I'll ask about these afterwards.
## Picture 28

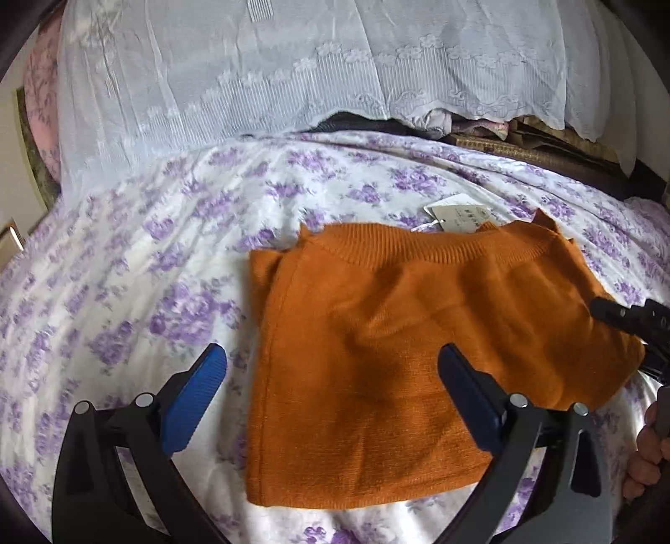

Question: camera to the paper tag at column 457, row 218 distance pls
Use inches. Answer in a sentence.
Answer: The range from the camera to the paper tag at column 457, row 218 is 10.3 inches.

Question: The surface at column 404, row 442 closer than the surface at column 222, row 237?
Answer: Yes.

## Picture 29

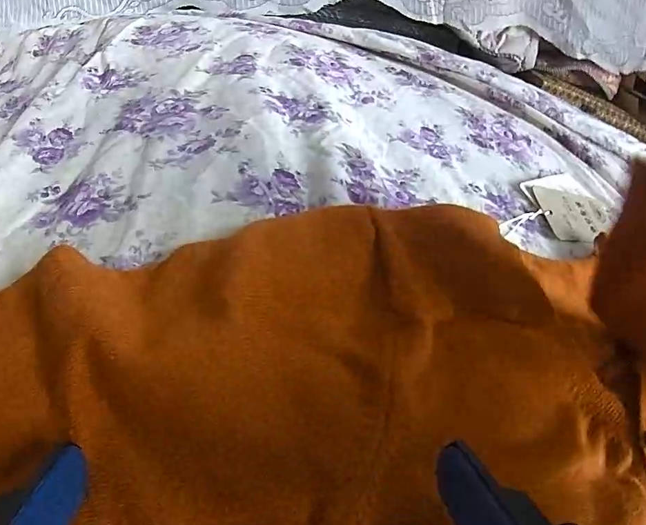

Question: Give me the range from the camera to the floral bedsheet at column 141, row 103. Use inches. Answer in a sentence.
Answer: The floral bedsheet at column 141, row 103 appears at a camera distance of 10.4 inches.

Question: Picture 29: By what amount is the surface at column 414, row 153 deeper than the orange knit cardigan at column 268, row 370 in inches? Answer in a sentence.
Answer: The difference in camera distance, the surface at column 414, row 153 minus the orange knit cardigan at column 268, row 370, is 6.5 inches.

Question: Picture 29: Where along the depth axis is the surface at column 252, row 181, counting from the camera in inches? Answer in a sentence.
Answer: Looking through the camera, the surface at column 252, row 181 is about 8.2 inches away.

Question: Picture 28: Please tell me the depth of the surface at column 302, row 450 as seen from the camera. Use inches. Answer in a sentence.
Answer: The distance from the camera to the surface at column 302, row 450 is 4.0 inches.

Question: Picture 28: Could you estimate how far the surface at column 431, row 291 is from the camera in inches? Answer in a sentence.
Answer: By my estimate, the surface at column 431, row 291 is 6.7 inches from the camera.

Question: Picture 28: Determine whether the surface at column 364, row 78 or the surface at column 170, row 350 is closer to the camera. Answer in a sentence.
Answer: Comparing how far the surface at column 364, row 78 and the surface at column 170, row 350 are from the camera, the nearer is the surface at column 170, row 350.

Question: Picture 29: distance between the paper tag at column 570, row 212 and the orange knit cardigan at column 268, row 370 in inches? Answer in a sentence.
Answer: The distance of the paper tag at column 570, row 212 from the orange knit cardigan at column 268, row 370 is about 10.3 inches.

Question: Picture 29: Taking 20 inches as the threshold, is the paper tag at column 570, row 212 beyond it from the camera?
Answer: No.

